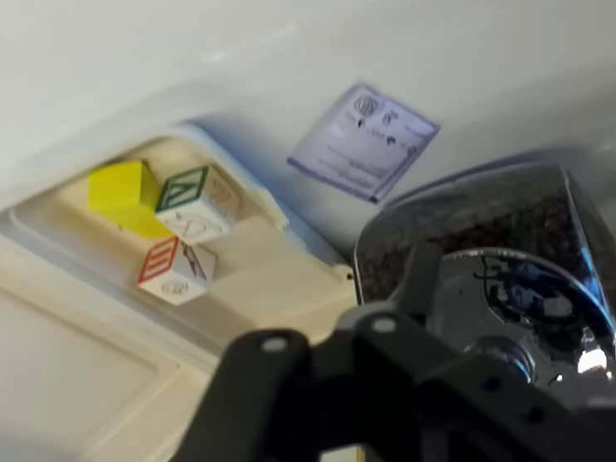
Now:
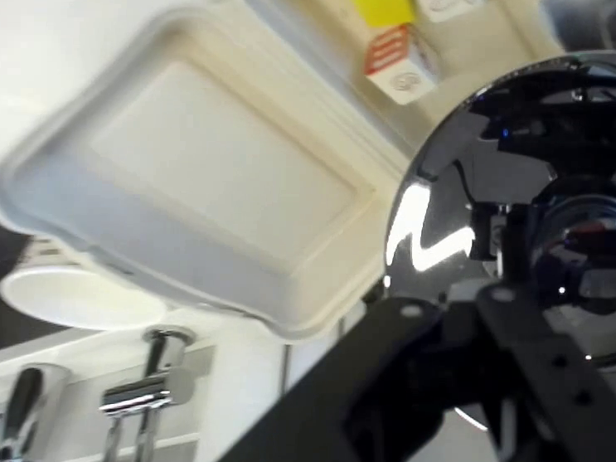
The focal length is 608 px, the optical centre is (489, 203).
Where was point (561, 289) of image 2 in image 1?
moved
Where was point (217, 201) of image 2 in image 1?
out of view
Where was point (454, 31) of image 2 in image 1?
[222, 242]
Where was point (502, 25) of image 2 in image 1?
[273, 235]
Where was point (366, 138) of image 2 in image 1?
[149, 331]
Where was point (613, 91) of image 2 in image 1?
hidden
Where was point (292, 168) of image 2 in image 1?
[83, 355]
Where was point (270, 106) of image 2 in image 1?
[55, 303]
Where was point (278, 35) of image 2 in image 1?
[40, 258]
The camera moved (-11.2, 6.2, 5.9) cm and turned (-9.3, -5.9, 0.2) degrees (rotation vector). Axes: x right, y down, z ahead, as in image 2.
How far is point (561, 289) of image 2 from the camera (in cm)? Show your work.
Match in image 1: it moved, so can't triangulate
Depth ≈ 15.4 cm
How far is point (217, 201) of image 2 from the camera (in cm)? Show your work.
Match in image 1: out of view, so can't triangulate
Depth ≈ 41.5 cm
